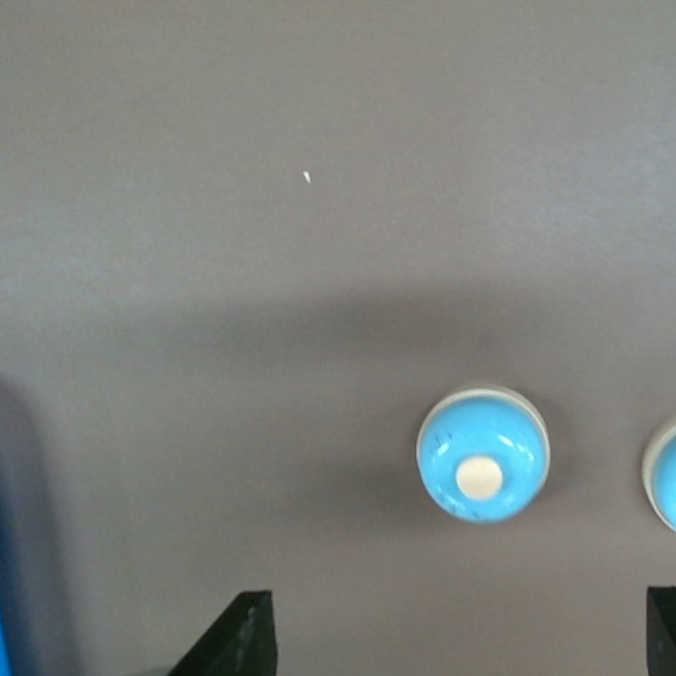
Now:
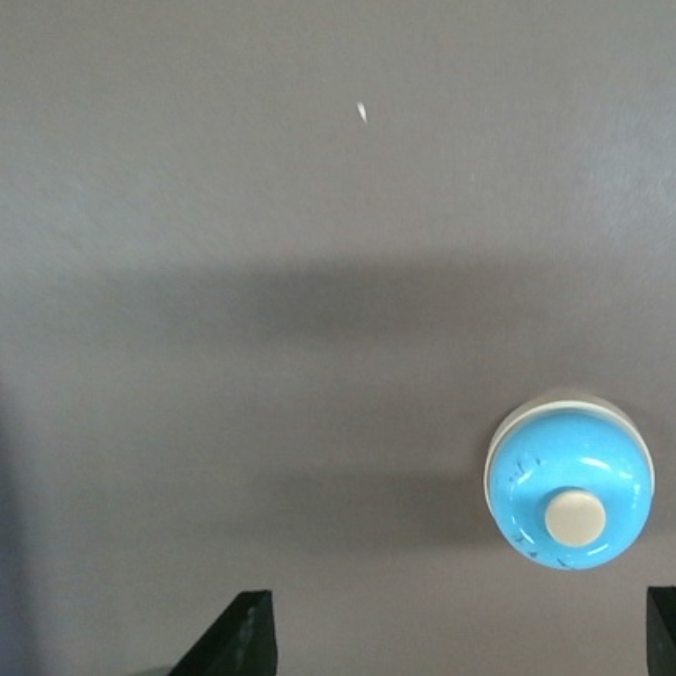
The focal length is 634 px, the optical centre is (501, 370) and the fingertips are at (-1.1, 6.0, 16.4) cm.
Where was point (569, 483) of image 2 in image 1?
[475, 450]
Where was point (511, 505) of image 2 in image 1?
[434, 471]
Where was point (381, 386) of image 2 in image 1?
[334, 388]
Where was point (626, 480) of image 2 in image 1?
[519, 447]
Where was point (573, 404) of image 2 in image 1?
[482, 392]
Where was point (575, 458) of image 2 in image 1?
[480, 431]
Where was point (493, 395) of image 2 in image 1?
[422, 390]
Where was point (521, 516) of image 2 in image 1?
[441, 479]
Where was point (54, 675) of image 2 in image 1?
[89, 661]
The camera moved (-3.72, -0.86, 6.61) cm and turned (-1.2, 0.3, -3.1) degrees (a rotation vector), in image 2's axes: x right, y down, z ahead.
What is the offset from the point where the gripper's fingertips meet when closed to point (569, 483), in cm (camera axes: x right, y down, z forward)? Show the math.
Same point in image 1: (475, 450)
Lens distortion: small
Corrected for the turn = (475, 450) rotated by (1.2, -0.3, 3.1) degrees = (468, 435)
Disparity in x = 468 − 569 = -101 px
Pixels from centre = 468 − 501 = -33 px
Depth = (focal length × move right − pixels from centre × move ahead) ÷ disparity = (634 × (-3.72) − (-33) × 6.61) ÷ (-101) = (-2358.48 − (-218.13)) ÷ (-101) = -2140.35 ÷ (-101) = 21.2 cm
Right of the camera = (x − centre x) × depth ÷ focal length = (569 − 501) × 21.2 ÷ 634 = 2.3 cm
Down from the camera = (y − centre y) × depth ÷ focal length = (483 − 370) × 21.2 ÷ 634 = 3.8 cm
From the fingertips = (right, down, depth) − fingertips = (2.3, 3.8, 21.2) − (-1.1, 6.0, 16.4) = (3.4, -2.2, 4.8) cm
Between the fingers? no
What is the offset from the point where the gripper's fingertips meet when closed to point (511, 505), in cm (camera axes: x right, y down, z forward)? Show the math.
Same point in image 1: (434, 471)
Lens distortion: small
Corrected for the turn = (434, 471) rotated by (1.2, -0.3, 3.1) degrees = (426, 454)
Disparity in x = 426 − 511 = -85 px
Pixels from centre = 426 − 501 = -75 px
Depth = (focal length × move right − pixels from centre × move ahead) ÷ disparity = (634 × (-3.72) − (-75) × 6.61) ÷ (-85) = (-2358.48 − (-495.75)) ÷ (-85) = -1862.73 ÷ (-85) = 21.9 cm
Right of the camera = (x − centre x) × depth ÷ focal length = (511 − 501) × 21.9 ÷ 634 = 0.3 cm
Down from the camera = (y − centre y) × depth ÷ focal length = (505 − 370) × 21.9 ÷ 634 = 4.7 cm
From the fingertips = (right, down, depth) − fingertips = (0.3, 4.7, 21.9) − (-1.1, 6.0, 16.4) = (1.4, -1.3, 5.5) cm
Between the fingers? no
